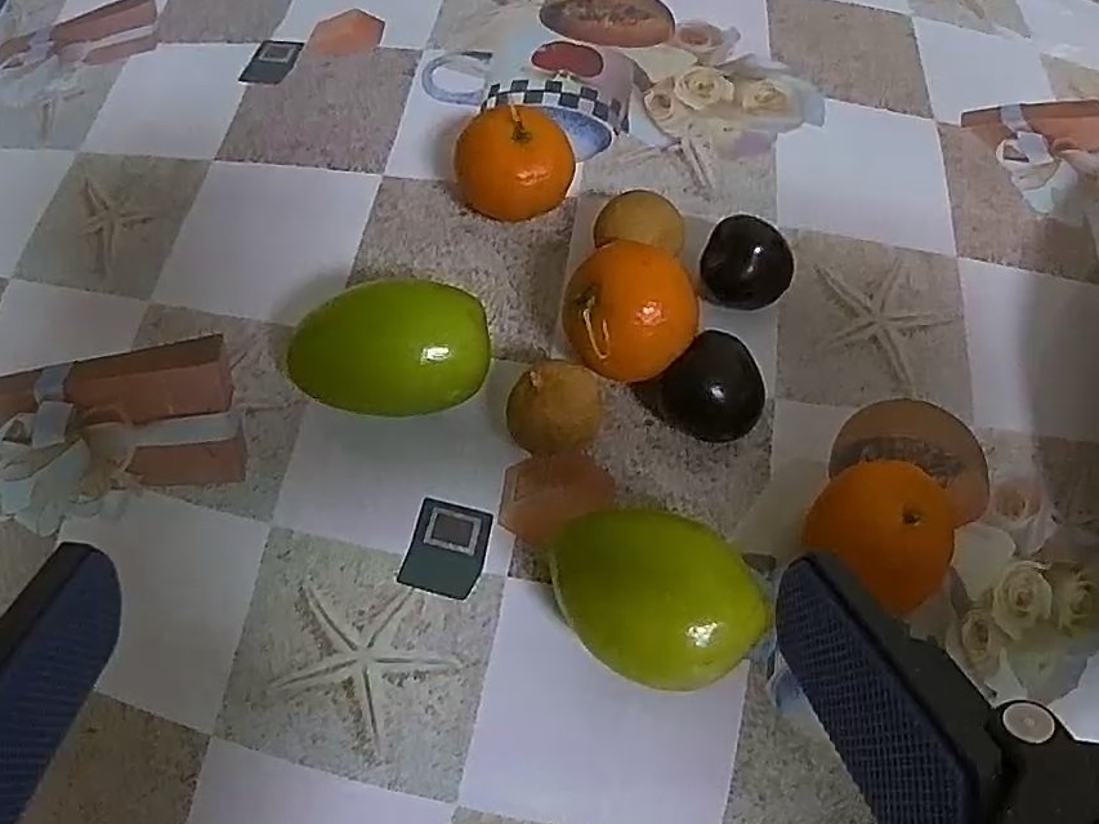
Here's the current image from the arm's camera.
1. Does the brown fruit @ column 553, row 408 fit in 56 mm of space side to side?
Yes
2. Can I get the width of the green fruit @ column 388, row 348, in millimeters? No need to be exact. Just the number.
35
3. How much length does the green fruit @ column 388, row 348 have, in millimeters? No need to be exact. Just the number.
54
